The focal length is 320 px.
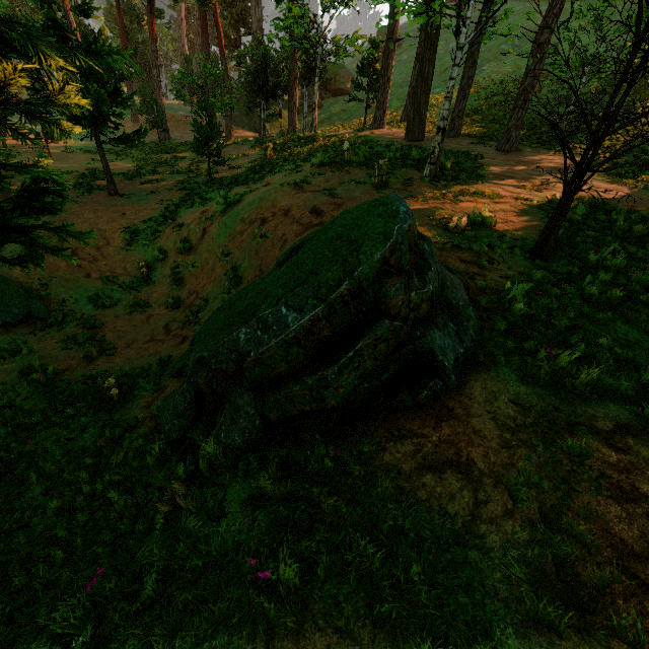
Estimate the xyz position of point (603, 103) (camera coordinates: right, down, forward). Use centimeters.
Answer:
(1729, -1365, 2008)

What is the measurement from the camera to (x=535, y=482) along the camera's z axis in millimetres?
3064

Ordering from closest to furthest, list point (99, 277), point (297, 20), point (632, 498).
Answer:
point (632, 498) → point (99, 277) → point (297, 20)

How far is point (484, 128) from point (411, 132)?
661 cm

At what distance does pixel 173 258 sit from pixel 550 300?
1211 centimetres

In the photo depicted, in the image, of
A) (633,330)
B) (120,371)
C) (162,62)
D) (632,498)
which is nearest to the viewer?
(632,498)

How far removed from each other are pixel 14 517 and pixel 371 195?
9931 millimetres

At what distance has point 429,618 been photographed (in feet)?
8.20

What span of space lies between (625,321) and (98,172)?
25.9m

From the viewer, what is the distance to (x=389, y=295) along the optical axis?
3.47 metres

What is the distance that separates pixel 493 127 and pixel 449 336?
22.1 metres

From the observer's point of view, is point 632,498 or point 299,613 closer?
point 299,613

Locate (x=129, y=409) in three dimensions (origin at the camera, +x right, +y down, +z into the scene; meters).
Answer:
(-4.33, 1.88, 7.20)

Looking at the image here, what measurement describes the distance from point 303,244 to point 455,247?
140 inches

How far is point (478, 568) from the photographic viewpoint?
267cm

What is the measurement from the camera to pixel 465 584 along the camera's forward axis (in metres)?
2.61

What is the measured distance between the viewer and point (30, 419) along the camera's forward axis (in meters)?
7.08

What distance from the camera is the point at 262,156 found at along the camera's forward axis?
64.3 ft

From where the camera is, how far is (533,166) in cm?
1253

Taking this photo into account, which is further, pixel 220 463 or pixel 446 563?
pixel 220 463

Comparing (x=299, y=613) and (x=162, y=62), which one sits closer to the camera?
(x=299, y=613)

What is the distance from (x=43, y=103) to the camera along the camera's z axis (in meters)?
3.19

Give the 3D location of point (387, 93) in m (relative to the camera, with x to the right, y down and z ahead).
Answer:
(4.22, -15.37, 21.62)
